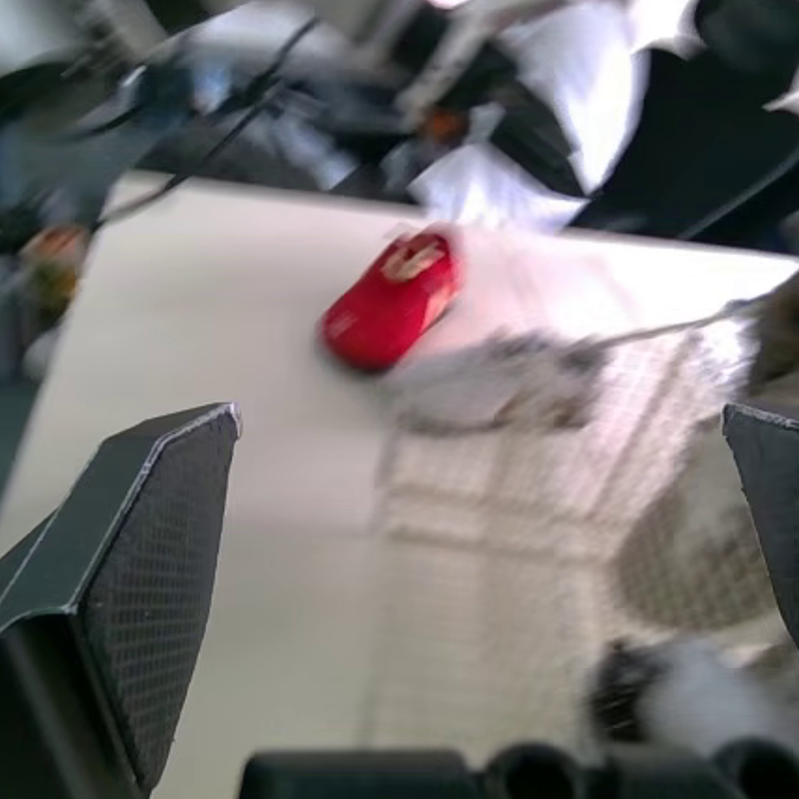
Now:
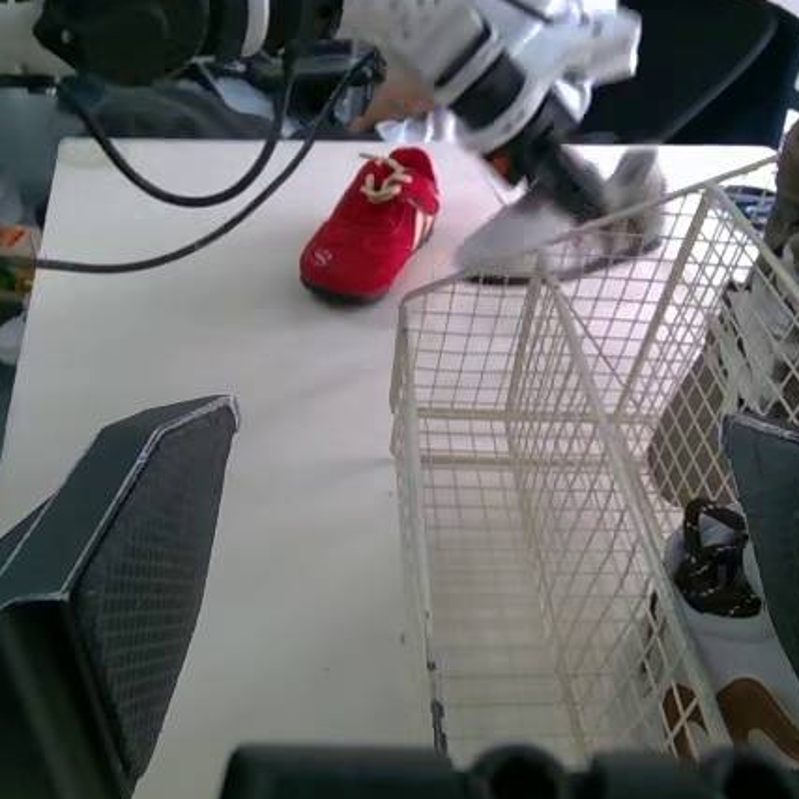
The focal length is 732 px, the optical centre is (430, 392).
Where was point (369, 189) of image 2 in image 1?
[388, 270]
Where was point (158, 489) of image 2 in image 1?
on the gripper
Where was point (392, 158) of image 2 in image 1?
[416, 239]
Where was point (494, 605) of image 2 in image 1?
[450, 685]
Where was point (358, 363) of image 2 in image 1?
[359, 432]
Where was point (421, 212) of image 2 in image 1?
[435, 296]
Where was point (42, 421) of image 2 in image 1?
[60, 450]
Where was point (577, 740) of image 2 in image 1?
out of view
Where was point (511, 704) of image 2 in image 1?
hidden
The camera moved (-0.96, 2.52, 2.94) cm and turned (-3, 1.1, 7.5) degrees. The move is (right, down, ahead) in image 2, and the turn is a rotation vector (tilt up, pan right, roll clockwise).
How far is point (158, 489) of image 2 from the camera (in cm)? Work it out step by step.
In image 1: it moves with the camera, so can't triangulate
Estimated depth ≈ 7.2 cm
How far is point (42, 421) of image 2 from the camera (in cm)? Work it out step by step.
In image 1: (60, 450)
Lens distortion: small
Without the rotation = (60, 450) rotated by (3, -1.1, -7.5) degrees = (52, 461)
Parallax in y = 461 - 421 = 40 px
Pixels from centre = 461 - 392 = 69 px
Depth = (focal length × move down - pixels from centre × move ahead) / parallax = (732 × 2.52 - 69 × 2.94) / 40 = (1844.64 - 202.86) / 40 = 1641.78 / 40 = 41.0 cm
